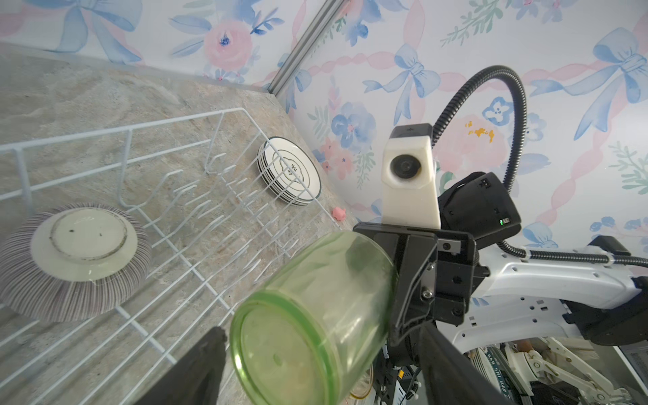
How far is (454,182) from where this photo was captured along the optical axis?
64.9 centimetres

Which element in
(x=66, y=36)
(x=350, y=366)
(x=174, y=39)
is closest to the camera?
(x=350, y=366)

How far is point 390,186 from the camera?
0.182 meters

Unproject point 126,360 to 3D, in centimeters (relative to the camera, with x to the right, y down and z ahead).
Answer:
(-20.3, 15.0, 23.9)

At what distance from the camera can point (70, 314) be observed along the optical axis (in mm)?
200

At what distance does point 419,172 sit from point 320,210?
477mm

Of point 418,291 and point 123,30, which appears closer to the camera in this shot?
point 418,291

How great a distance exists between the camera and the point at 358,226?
0.701 ft

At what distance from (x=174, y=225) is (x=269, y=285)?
29.5cm

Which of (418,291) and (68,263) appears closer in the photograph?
(418,291)

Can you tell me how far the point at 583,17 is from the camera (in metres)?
0.458

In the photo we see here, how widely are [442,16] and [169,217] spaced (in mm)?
732

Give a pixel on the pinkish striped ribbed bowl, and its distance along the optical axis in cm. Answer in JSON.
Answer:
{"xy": [75, 259], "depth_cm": 18.9}

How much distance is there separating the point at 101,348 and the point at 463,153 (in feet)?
2.550

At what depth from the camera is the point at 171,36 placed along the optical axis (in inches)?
17.96

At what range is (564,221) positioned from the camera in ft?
1.839

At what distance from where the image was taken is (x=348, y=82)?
70.5 cm

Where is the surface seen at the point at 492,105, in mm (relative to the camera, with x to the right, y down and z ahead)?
(431, -236, 562)
